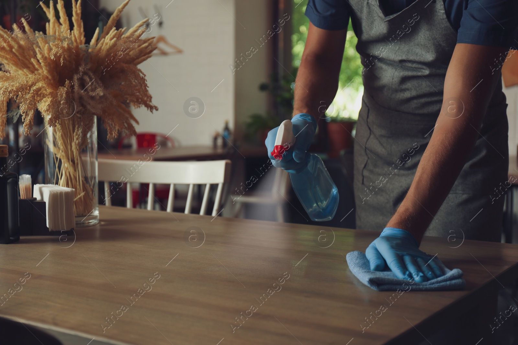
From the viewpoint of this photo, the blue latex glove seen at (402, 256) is 1.6 meters away.
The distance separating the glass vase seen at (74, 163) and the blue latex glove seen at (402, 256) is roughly 0.9 meters.
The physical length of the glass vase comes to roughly 0.3 meters.
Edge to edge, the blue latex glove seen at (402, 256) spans 0.1 meters.
